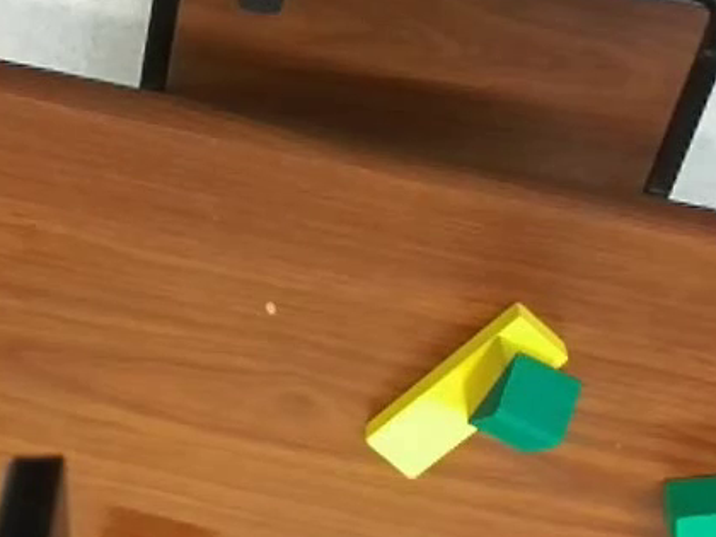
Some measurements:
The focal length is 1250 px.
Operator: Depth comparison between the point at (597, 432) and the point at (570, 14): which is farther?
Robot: point at (570, 14)
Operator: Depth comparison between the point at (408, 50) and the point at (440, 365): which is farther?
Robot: point at (408, 50)
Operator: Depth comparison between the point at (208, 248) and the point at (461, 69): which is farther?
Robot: point at (461, 69)
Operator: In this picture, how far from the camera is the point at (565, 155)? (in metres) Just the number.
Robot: 1.182
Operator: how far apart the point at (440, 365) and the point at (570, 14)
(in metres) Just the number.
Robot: 0.624
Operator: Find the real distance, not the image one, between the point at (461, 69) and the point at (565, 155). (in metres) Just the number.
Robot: 0.127
